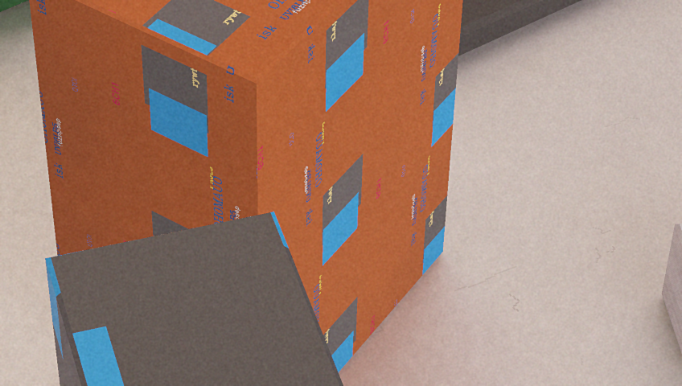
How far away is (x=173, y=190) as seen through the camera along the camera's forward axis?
0.507m

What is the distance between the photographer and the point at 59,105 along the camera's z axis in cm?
51.3

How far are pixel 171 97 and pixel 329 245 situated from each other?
2.93 inches

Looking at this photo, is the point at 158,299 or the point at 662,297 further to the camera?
the point at 662,297

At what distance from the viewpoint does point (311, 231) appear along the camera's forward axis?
525 millimetres

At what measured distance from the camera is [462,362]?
23.12 inches

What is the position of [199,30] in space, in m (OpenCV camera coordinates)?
(-0.032, -0.037, 0.475)

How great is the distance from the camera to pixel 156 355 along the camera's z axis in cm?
31.5

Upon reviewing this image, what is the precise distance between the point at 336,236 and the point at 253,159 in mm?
65

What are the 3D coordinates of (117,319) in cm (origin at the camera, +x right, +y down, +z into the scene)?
(-3.4, 1.9, 32.0)

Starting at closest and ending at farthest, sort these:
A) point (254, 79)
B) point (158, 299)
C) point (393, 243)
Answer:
point (158, 299) → point (254, 79) → point (393, 243)

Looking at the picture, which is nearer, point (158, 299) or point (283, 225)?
point (158, 299)

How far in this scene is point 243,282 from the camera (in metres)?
0.326

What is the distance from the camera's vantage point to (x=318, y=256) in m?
0.536

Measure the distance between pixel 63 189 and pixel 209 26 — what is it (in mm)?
80

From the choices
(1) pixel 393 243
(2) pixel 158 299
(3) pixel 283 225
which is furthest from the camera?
(1) pixel 393 243

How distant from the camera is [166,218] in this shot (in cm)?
51.6

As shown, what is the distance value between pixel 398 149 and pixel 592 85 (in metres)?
0.137

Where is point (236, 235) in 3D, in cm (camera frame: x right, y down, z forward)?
(-1.7, 0.7, 33.3)

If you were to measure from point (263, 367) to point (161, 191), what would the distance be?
0.201 metres

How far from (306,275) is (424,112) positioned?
0.058 m

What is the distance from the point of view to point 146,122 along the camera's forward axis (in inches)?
19.53

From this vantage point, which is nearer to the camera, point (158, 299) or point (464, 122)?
point (158, 299)
